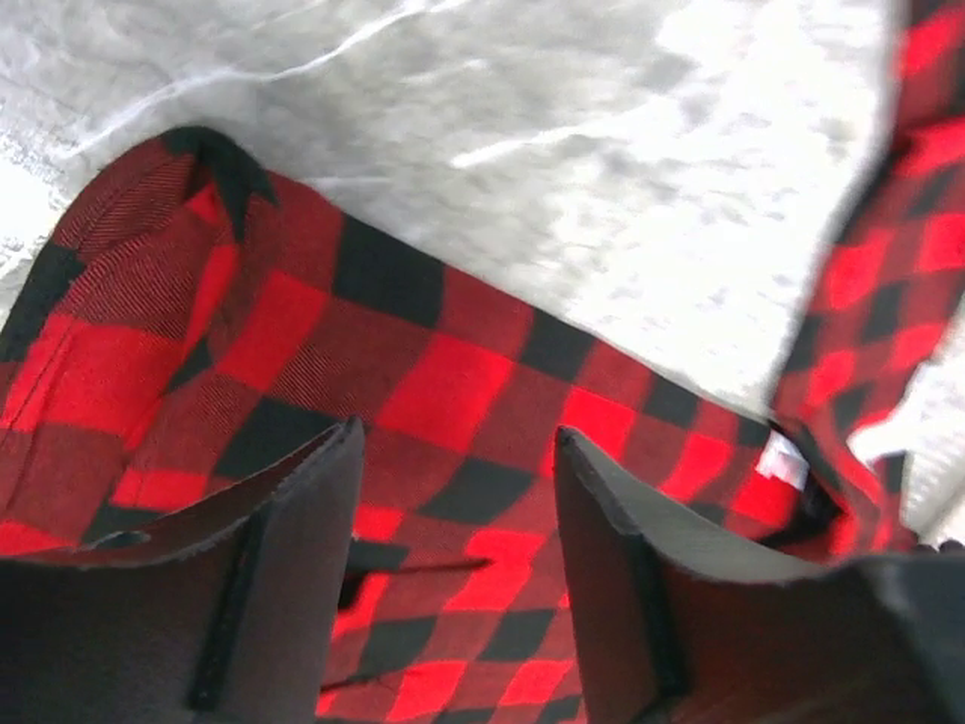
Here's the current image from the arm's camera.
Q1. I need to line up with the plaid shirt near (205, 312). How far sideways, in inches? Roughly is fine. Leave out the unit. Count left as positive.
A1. +3

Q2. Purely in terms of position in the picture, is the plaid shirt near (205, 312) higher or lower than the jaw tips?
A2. higher

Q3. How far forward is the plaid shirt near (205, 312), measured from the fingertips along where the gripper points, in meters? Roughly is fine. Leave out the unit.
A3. 0.03

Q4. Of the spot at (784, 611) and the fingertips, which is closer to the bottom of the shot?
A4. the spot at (784, 611)

